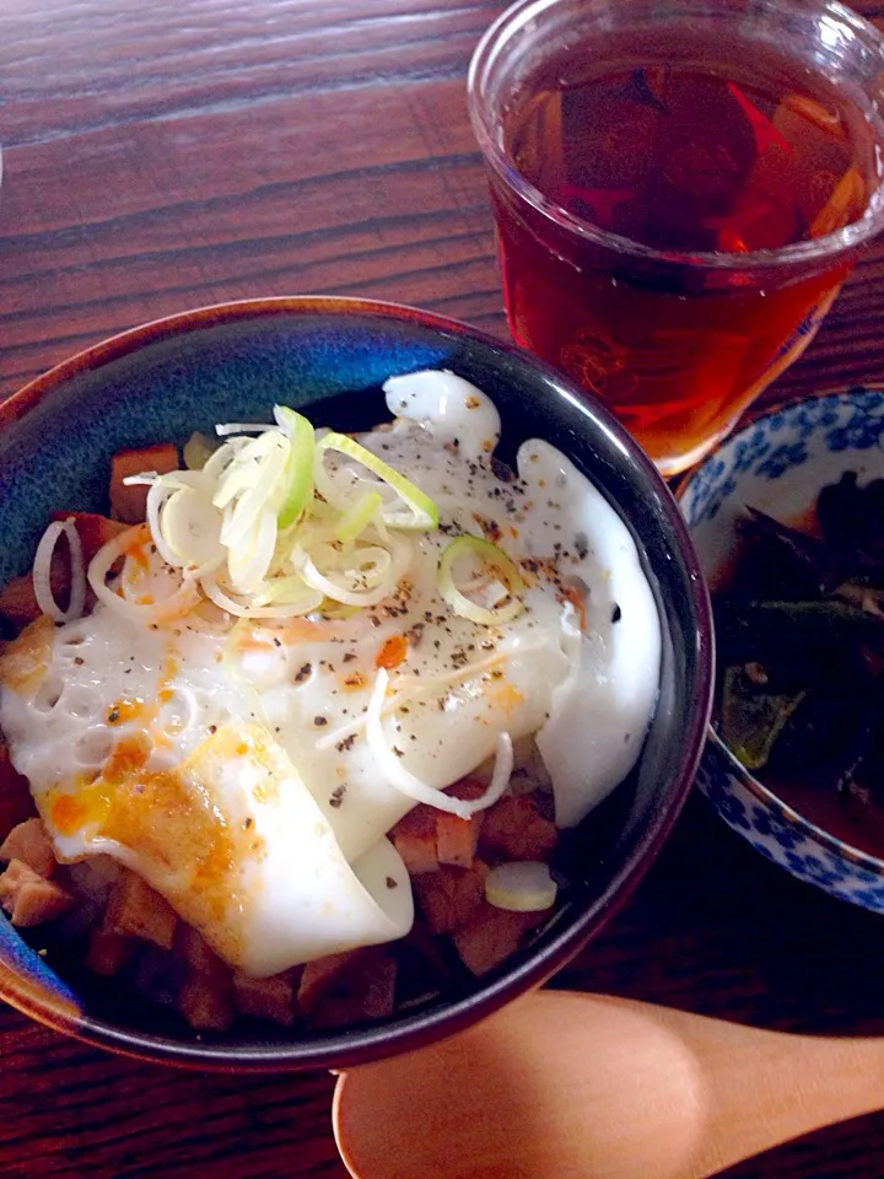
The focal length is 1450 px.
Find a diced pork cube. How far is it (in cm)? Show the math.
Pixel: (492, 937)
Endpoints: (461, 956), (534, 913)
Span in the image = sqrt((534 - 461)**2 + (956 - 913)**2) = 85 px
Physical span ~ 1.4 cm
Distance from the camera = focal length * physical span / span in the image = 1450 * 1.4 / 85 = 23.9 cm
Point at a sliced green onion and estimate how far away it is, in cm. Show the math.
Pixel: (393, 479)
Endpoints: (327, 434), (437, 527)
Span in the image = sqrt((437 - 327)**2 + (527 - 434)**2) = 144 px
Physical span ~ 2.6 cm
Distance from the camera = focal length * physical span / span in the image = 1450 * 2.6 / 144 = 26.2 cm
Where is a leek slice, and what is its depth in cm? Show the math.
Pixel: (489, 576)
Endpoints: (448, 544), (515, 617)
Span in the image = sqrt((515 - 448)**2 + (617 - 544)**2) = 99 px
Physical span ~ 1.8 cm
Distance from the camera = focal length * physical span / span in the image = 1450 * 1.8 / 99 = 26.4 cm
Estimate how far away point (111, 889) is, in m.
0.243
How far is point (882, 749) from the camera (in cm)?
27.4
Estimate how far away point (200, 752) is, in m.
0.241
